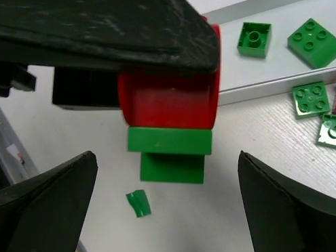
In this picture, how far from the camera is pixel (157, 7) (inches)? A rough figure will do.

around 3 in

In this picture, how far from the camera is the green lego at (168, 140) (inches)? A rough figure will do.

around 4 in

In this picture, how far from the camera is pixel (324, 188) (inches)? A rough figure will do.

around 10 in

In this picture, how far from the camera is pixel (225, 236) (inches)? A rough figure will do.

around 12 in

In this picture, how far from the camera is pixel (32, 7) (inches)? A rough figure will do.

around 3 in

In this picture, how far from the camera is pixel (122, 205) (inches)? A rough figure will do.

around 14 in

